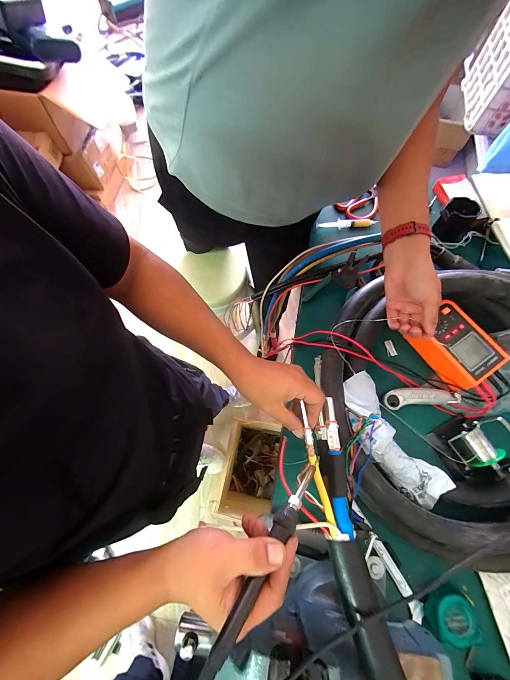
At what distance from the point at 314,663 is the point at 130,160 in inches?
106.01

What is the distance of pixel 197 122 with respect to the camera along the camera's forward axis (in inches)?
15.37

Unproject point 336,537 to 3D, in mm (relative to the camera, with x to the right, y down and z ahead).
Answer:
(96, 233, 317)

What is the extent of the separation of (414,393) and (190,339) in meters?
0.44

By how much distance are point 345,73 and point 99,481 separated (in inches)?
18.42

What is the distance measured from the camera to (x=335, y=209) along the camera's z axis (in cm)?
69.8

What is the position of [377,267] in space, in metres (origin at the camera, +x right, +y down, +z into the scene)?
(0.281, -0.167, 0.622)

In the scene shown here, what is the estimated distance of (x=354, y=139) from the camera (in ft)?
1.10

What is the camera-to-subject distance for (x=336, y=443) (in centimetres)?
35.6

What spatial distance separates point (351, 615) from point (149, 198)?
2.40 meters

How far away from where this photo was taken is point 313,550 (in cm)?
43.7

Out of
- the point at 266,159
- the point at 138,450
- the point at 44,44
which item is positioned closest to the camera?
the point at 138,450

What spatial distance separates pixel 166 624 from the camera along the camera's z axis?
1.08 meters

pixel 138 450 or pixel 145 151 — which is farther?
pixel 145 151

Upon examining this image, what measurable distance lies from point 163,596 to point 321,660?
0.16 meters

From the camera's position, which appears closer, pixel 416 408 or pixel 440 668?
pixel 440 668

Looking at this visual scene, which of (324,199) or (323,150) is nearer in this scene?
(323,150)

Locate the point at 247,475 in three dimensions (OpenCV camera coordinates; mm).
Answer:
(-33, 585, 1167)

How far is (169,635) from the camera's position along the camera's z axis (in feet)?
3.50

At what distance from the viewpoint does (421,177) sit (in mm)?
456

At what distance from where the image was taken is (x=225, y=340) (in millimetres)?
353

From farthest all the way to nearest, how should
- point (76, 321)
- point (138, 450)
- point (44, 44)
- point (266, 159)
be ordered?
point (44, 44), point (266, 159), point (138, 450), point (76, 321)

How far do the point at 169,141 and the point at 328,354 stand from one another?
0.45 metres
